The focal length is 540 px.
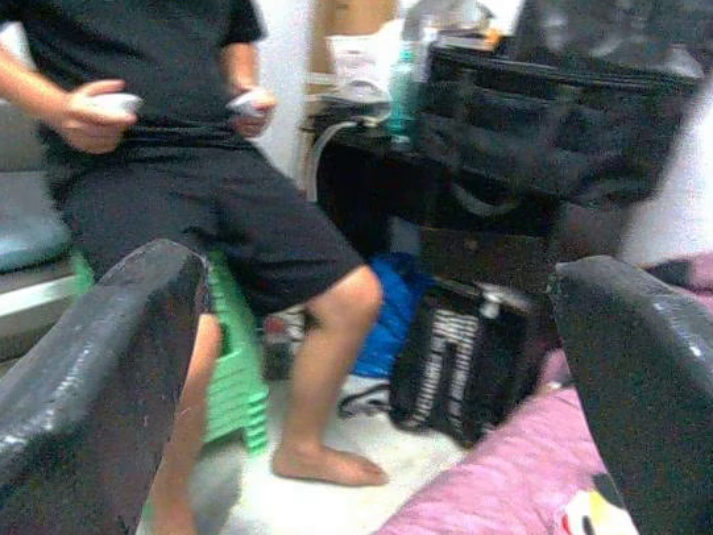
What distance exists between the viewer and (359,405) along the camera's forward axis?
132.9cm

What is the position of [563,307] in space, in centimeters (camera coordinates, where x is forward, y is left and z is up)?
(10.1, -3.8, -0.7)

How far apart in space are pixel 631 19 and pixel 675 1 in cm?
7.8

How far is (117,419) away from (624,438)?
0.071m

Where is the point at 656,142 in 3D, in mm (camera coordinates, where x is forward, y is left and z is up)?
(882, -488, 203)

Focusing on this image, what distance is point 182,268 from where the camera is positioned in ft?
0.279

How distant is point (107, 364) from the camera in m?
0.060

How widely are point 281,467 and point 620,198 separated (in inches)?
32.57

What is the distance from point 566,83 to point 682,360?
35.83 inches

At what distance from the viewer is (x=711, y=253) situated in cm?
110.8

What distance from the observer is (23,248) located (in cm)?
109.9

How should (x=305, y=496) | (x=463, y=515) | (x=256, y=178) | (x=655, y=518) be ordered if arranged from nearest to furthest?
(x=655, y=518) < (x=463, y=515) < (x=256, y=178) < (x=305, y=496)

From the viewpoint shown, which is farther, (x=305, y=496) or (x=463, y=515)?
(x=305, y=496)

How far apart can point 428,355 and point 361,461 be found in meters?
0.269

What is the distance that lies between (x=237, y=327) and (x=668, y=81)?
859 mm

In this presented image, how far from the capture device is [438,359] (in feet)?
3.935

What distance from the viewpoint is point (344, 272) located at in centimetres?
92.7

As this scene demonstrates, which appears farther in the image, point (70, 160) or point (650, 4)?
point (650, 4)

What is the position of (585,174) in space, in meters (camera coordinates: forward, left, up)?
(0.891, -0.377, 0.153)

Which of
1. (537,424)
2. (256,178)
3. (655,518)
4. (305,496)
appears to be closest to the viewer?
(655,518)

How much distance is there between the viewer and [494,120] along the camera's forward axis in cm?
95.4

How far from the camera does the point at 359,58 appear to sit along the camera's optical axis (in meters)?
1.361

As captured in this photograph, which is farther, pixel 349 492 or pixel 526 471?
pixel 349 492
